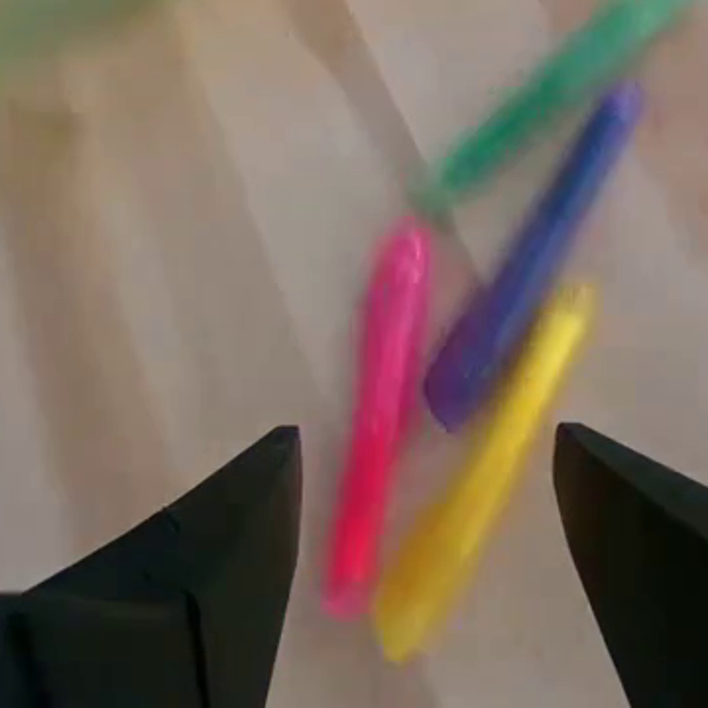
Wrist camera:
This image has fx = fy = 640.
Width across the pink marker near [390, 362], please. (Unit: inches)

Close to 0.5 inches.

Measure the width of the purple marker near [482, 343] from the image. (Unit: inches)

Something like 0.5 inches.

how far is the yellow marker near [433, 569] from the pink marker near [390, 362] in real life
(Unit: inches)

Around 1.8 inches, point to point.

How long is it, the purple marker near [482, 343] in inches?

Approximately 3.6 inches.

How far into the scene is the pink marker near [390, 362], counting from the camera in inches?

I'd say 5.9 inches.

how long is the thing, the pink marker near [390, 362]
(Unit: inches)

I'd put the pink marker near [390, 362] at 3.8 inches.

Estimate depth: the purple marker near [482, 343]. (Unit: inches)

5.8 inches from the camera.

